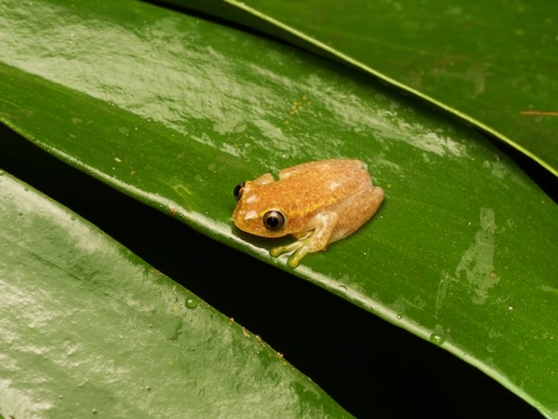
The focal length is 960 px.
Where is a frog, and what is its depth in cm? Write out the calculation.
Position in the image: (307, 205)
Edges: (232, 220), (383, 192)
Size in pixels = √((383 − 232)² + (220 − 192)²) = 154 px
True size ≈ 2.4 cm
Depth = focal length × true size ÷ size in pixels = 960 × 2.4 ÷ 154 = 15.0 cm
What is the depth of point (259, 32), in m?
0.169
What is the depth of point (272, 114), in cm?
15.7
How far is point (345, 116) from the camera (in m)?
0.160
